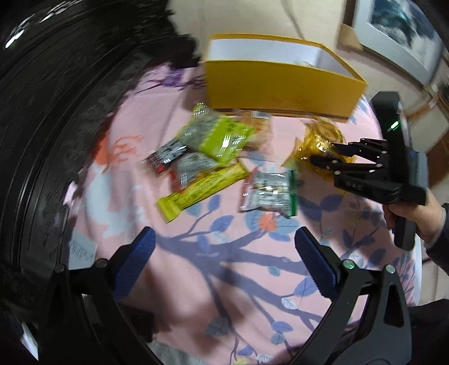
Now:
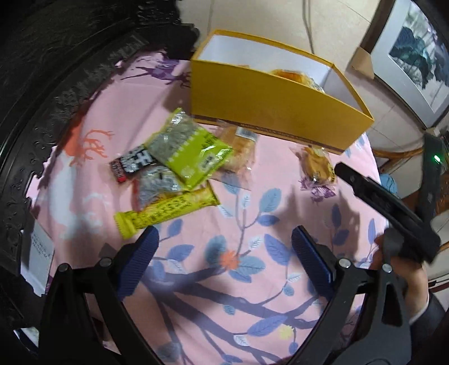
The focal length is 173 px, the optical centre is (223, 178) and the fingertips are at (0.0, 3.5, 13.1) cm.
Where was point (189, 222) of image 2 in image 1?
[226, 196]
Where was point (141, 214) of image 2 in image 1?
[183, 193]
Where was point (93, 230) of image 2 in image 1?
[137, 218]
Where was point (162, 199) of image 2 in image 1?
[200, 177]
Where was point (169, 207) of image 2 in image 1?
[208, 183]
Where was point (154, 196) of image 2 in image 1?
[192, 176]
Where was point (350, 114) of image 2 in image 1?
[345, 83]
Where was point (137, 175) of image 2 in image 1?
[173, 164]
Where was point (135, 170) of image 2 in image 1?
[171, 160]
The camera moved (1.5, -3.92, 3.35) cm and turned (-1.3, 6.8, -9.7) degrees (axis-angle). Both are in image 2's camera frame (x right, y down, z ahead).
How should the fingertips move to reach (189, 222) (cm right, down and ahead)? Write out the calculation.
Match in image 1: (226, 196)
Lens distortion: too large to triangulate
Depth by eye ~ 21.3 cm
Right of the camera ~ -4.4 cm
Down from the camera ~ 5.6 cm
From the fingertips = (right, down, depth) - fingertips = (-4.4, 5.6, 21.3) - (0.0, 3.5, 13.1) = (-4.4, 2.1, 8.2) cm
Would the fingertips close on that exact spot? no
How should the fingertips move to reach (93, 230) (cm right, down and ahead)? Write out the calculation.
Match in image 1: (137, 218)
Lens distortion: too large to triangulate
Depth by eye ~ 16.7 cm
Right of the camera ~ -16.7 cm
Down from the camera ~ 6.6 cm
From the fingertips = (right, down, depth) - fingertips = (-16.7, 6.6, 16.7) - (0.0, 3.5, 13.1) = (-16.7, 3.1, 3.6) cm
Would the fingertips close on that exact spot? no
